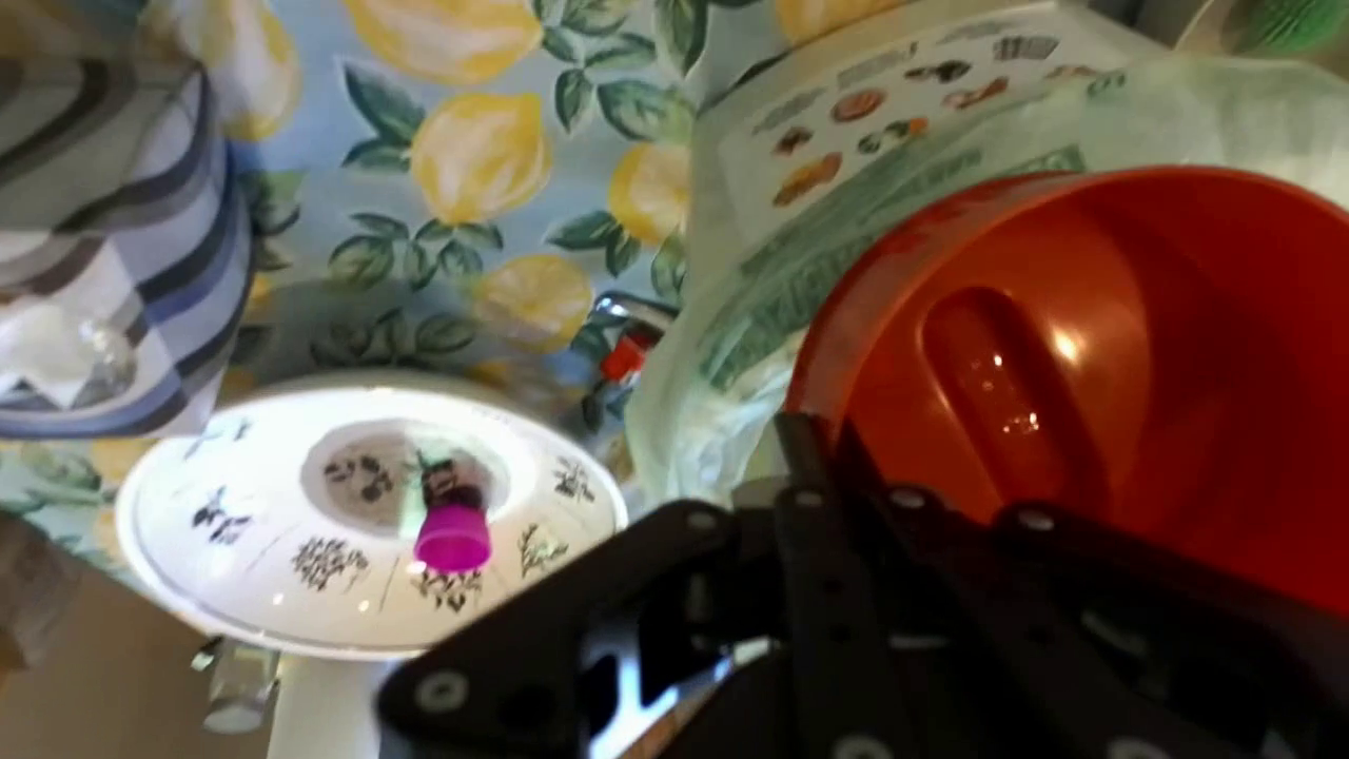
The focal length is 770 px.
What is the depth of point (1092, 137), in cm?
22.2
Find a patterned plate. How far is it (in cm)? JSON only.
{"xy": [259, 509], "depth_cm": 57.9}
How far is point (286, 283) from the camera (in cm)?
45.5
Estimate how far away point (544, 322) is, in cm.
50.2
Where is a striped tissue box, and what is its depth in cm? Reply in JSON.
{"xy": [123, 219], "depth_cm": 28.8}
